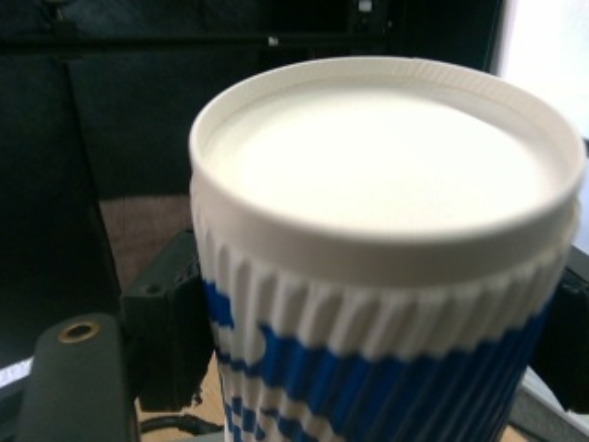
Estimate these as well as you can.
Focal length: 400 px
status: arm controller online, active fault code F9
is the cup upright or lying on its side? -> the cup looks upright.
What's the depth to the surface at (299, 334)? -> 57 mm
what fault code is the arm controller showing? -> the active fault code is F9.
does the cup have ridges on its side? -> yes, its side is covered in ridges.
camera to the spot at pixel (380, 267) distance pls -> 49 mm
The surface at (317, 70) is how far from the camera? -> 91 mm
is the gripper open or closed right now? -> open, around the cup
